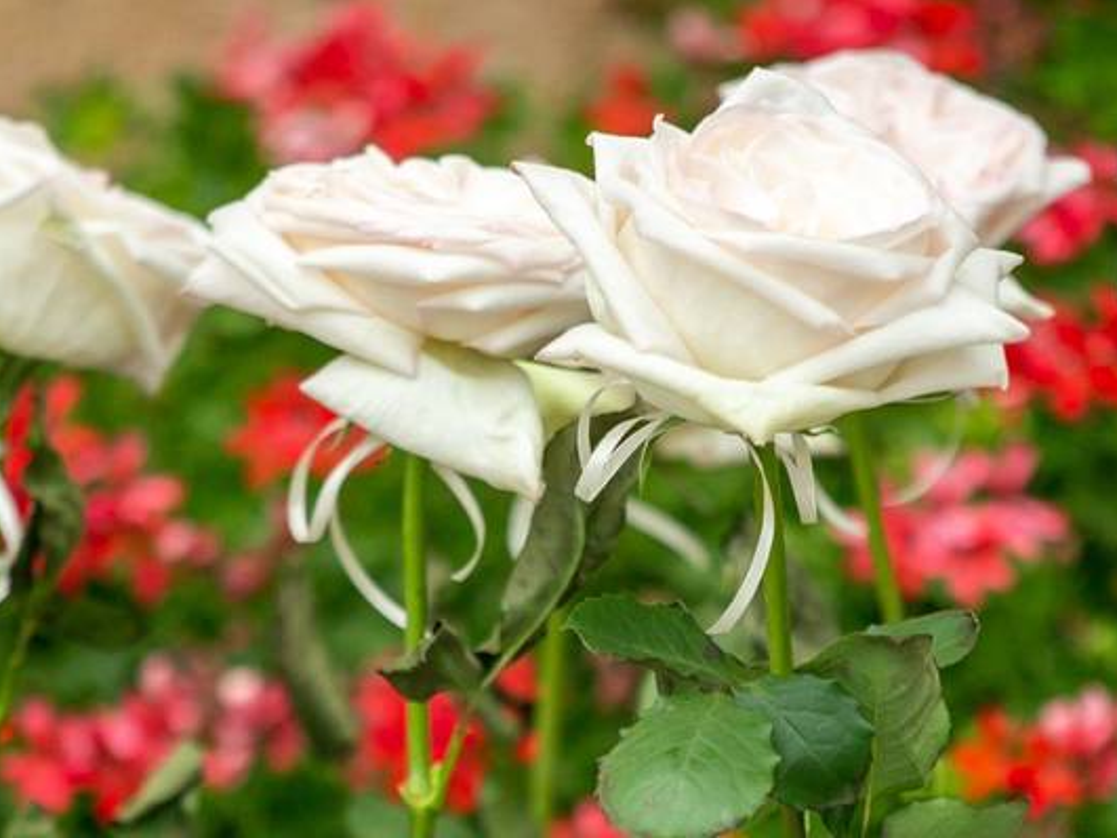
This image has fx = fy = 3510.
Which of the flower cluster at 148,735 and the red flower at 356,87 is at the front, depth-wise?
The flower cluster
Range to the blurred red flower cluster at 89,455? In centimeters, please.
102.6 centimeters
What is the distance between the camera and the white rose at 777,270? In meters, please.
0.594 meters
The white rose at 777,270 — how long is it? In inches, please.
3.5 inches
